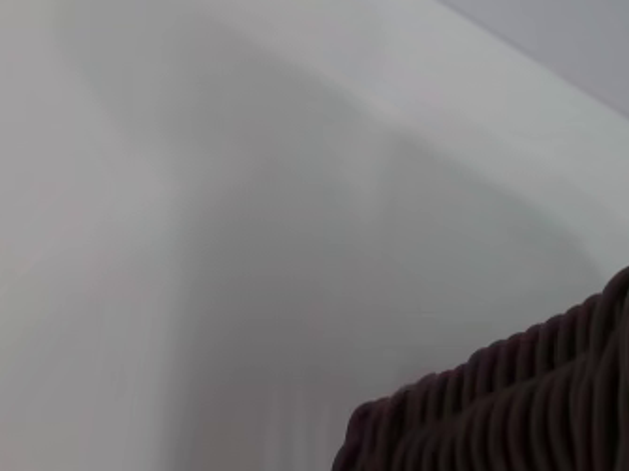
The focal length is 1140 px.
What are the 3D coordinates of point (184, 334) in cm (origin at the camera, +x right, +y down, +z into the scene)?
(-3.6, 2.7, 31.9)

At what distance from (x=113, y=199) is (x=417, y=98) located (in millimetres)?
161

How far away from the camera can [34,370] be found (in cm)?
28.4

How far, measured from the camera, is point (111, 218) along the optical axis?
319mm

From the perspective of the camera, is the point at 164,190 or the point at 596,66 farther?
the point at 596,66

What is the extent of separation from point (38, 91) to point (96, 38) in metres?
0.032

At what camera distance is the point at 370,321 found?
1.213ft

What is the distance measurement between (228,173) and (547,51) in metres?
0.215

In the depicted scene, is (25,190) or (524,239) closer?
(25,190)

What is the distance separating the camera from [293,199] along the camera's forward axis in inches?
14.59

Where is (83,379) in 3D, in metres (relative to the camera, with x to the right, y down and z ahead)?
(-0.058, 0.036, 0.292)

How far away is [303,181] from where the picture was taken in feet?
1.239

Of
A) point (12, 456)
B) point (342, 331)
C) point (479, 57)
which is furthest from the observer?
point (479, 57)

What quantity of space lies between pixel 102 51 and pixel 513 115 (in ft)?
0.678

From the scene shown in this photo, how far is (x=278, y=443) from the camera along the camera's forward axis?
1.063 ft

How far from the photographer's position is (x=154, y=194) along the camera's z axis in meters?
0.333

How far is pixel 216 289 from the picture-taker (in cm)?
33.3

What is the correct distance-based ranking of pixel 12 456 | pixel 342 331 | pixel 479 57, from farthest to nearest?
pixel 479 57 → pixel 342 331 → pixel 12 456

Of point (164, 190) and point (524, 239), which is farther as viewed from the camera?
point (524, 239)

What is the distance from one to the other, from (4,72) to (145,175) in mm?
49

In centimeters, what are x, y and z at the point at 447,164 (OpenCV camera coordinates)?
(5.1, -2.7, 43.8)

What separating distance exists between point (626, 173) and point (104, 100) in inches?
11.19

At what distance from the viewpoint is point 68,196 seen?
0.312m
